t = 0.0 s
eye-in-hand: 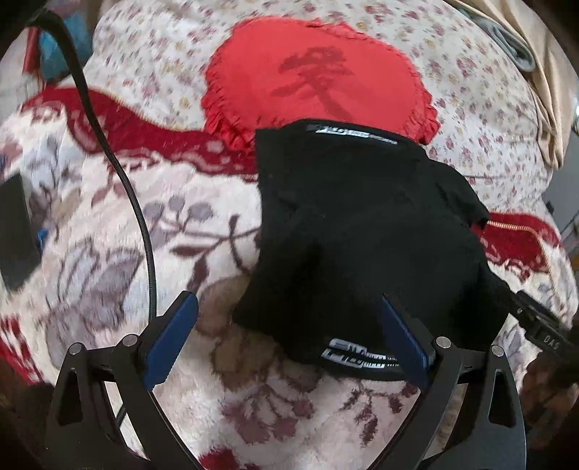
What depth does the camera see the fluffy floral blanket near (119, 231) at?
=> approx. 0.165 metres
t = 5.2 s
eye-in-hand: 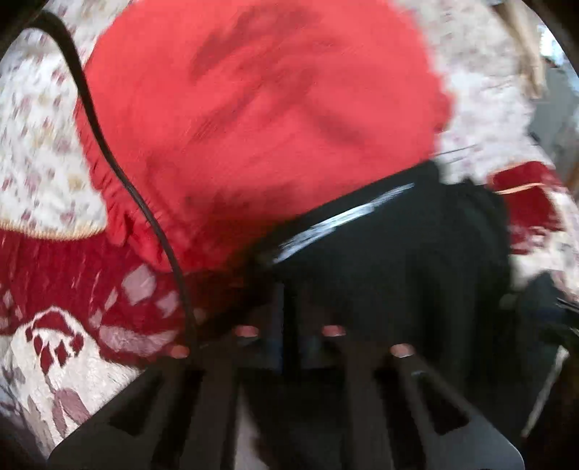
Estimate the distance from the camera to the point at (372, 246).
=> approx. 0.157 metres
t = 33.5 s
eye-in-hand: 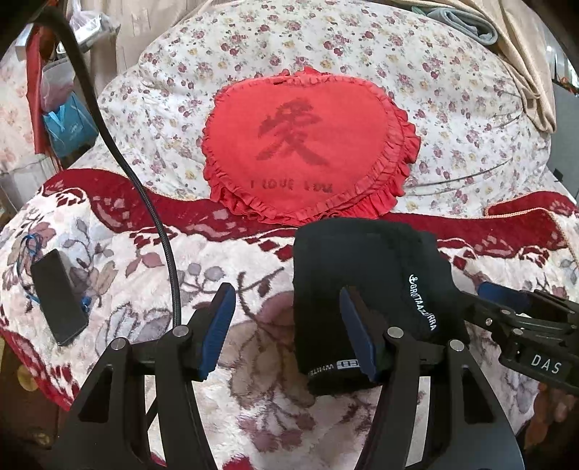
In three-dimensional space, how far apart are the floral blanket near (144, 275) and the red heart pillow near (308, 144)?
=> approx. 0.324 metres
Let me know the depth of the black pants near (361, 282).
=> approx. 0.200 metres
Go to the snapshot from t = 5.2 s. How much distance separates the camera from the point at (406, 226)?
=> approx. 0.165 metres
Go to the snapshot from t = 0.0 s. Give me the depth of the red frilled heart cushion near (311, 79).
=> approx. 0.241 metres
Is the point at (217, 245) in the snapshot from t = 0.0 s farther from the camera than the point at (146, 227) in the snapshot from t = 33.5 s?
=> no
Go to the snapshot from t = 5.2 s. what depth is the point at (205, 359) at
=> approx. 0.067 metres
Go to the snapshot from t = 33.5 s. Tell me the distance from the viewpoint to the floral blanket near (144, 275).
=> approx. 0.277 metres
